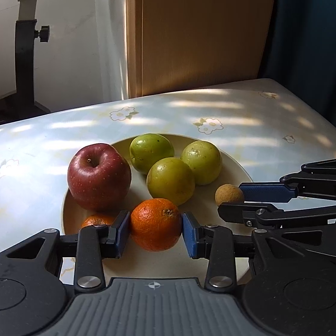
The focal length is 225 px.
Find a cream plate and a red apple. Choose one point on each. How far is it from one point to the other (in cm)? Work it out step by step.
Cream plate: pixel (237, 170), depth ≈ 24.1 cm
Red apple: pixel (99, 176), depth ≈ 18.5 cm
Gap in the image plane ≈ 14.0 cm
Depth gap = 24.1 − 18.5 = 5.6 cm
Straight-line distance = √(gap in the image plane² + depth gap²) = √(14.0² + 5.6²) = 15.1 cm
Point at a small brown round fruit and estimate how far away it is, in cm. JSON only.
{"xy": [229, 195], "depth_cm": 19.5}
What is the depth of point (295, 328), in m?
0.035
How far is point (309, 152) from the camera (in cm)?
30.1
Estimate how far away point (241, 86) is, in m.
0.447
